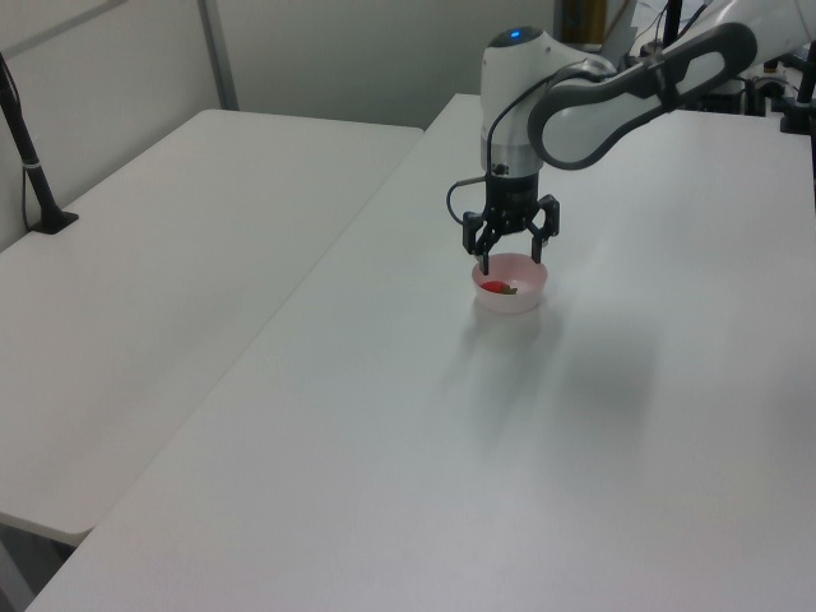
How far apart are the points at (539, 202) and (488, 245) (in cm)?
9.7
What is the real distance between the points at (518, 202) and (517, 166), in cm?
5.9
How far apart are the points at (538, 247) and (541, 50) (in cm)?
31.0
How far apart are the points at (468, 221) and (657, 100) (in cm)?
32.7
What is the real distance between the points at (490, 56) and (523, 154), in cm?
13.4
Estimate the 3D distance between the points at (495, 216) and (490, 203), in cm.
2.2
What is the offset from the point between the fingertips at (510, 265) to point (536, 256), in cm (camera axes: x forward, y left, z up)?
-0.3, -3.8, 1.3
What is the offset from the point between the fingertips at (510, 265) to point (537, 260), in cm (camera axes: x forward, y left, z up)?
-0.3, -4.0, 0.8
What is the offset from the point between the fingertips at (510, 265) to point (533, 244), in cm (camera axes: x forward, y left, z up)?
-0.5, -3.4, 3.3
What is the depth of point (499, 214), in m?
1.11
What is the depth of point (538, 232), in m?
1.15
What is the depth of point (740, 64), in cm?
83.8
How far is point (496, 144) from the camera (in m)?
1.02
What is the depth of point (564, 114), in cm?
88.9
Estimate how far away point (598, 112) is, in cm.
88.1
